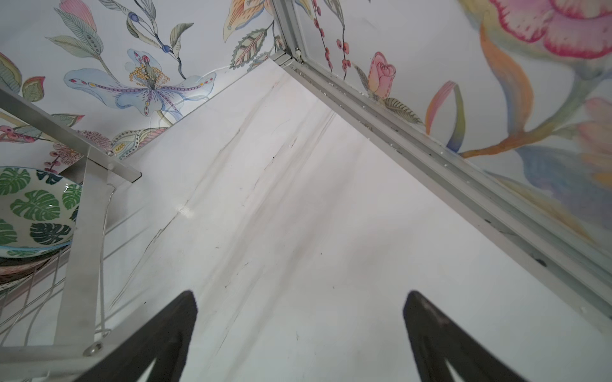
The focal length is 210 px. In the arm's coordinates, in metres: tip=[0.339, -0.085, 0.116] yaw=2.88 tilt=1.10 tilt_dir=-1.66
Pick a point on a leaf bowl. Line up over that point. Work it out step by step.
Leaf bowl: at (49, 194)
Where the gripper would land: (339, 322)
Error right in the picture ≈ -0.377 m
Error up in the picture ≈ 0.139 m
Picture right, in the arm's axes = (cos(yaw), sin(yaw)) = (cos(2.88), sin(2.88)) = (-0.966, 0.259)
Picture up, in the arm's axes = (-sin(yaw), cos(yaw)) = (-0.259, -0.966)
Move = error right × picture right + error up × picture up = -0.377 × (-0.966, 0.259) + 0.139 × (-0.259, -0.966) = (0.328, -0.232) m
New position = tip + move = (0.339, -0.085) + (0.328, -0.232) = (0.667, -0.317) m
Distance to move = √(0.328² + (-0.232)²) = 0.402 m
Lined up already (within 0.02 m)? 0.402 ≥ 0.02, so no
